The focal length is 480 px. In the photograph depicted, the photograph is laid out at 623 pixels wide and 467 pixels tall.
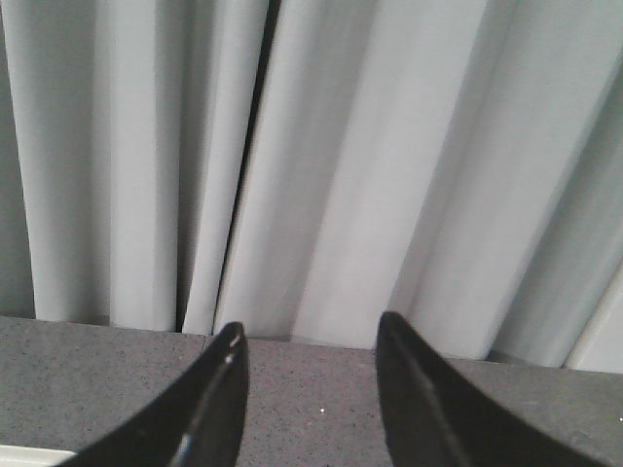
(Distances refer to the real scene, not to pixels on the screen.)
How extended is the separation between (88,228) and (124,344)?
16.4 centimetres

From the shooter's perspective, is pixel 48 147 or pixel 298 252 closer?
pixel 48 147

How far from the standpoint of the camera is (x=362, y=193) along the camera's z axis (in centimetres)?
60.8

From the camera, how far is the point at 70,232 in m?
0.62

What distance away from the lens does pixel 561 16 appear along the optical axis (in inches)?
19.77

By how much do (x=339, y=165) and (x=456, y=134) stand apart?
145 mm

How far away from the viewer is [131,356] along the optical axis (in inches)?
24.93

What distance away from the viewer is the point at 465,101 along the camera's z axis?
1.745 ft

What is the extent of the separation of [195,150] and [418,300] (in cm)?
39.1

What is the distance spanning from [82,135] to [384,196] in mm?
372

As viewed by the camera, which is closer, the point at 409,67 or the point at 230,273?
the point at 409,67

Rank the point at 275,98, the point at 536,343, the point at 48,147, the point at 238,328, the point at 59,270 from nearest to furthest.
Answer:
1. the point at 238,328
2. the point at 275,98
3. the point at 48,147
4. the point at 59,270
5. the point at 536,343

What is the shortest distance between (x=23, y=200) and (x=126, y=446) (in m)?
0.62

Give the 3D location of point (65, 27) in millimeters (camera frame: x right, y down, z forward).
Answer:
(-261, -205, 503)

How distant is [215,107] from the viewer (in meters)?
0.53

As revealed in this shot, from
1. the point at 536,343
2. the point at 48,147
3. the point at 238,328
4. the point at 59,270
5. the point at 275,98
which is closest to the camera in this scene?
the point at 238,328

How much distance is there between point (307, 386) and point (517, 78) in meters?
0.46

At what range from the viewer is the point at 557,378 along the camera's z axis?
2.359ft

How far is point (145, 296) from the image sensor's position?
65.4cm

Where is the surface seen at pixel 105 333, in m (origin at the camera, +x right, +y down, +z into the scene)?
(-0.289, 0.152, 0.664)

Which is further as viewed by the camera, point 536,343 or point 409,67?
point 536,343

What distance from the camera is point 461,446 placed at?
0.06 m

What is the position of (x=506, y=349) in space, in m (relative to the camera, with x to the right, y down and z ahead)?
(0.306, 0.202, 0.767)
